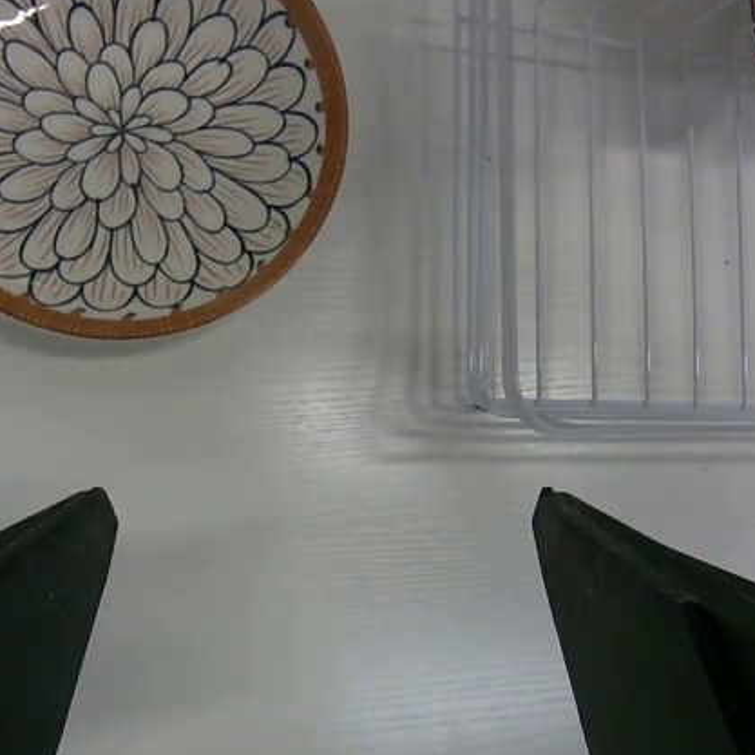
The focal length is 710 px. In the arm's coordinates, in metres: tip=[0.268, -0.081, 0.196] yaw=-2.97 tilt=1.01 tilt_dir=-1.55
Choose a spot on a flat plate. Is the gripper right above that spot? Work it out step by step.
Flat plate: pixel (98, 151)
Going straight down, the gripper lands at: (246, 503)
Offset right in the image ≈ -0.071 m
Offset up in the image ≈ 0.160 m
Image right, in the arm's axes = (cos(yaw), sin(yaw)) = (cos(-2.97), sin(-2.97)) = (-0.985, -0.171)
Image up, in the arm's axes = (-sin(yaw), cos(yaw)) = (0.171, -0.985)
Move = offset right × image right + offset up × image up = -0.071 × (-0.985, -0.171) + 0.160 × (0.171, -0.985) = (0.097, -0.145) m
Goal = tip + move = (0.268, -0.081) + (0.097, -0.145) = (0.365, -0.226) m
Distance to move = √(0.097² + (-0.145)²) = 0.174 m
Lined up (within 0.02 m)? 0.174 ≥ 0.02, so no
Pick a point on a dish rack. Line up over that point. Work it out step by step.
Dish rack: pixel (708, 413)
Going straight down, the gripper lands at: (246, 503)
Offset right in the image ≈ 0.251 m
Offset up in the image ≈ 0.046 m
Image right, in the arm's axes = (cos(yaw), sin(yaw)) = (cos(-2.97), sin(-2.97)) = (-0.985, -0.171)
Image up, in the arm's axes = (-sin(yaw), cos(yaw)) = (0.171, -0.985)
Move = offset right × image right + offset up × image up = 0.251 × (-0.985, -0.171) + 0.046 × (0.171, -0.985) = (-0.239, -0.088) m
Goal = tip + move = (0.268, -0.081) + (-0.239, -0.088) = (0.029, -0.169) m
Distance to move = √((-0.239)² + (-0.088)²) = 0.255 m
Lined up before moving (within 0.02 m)? 0.255 ≥ 0.02, so no
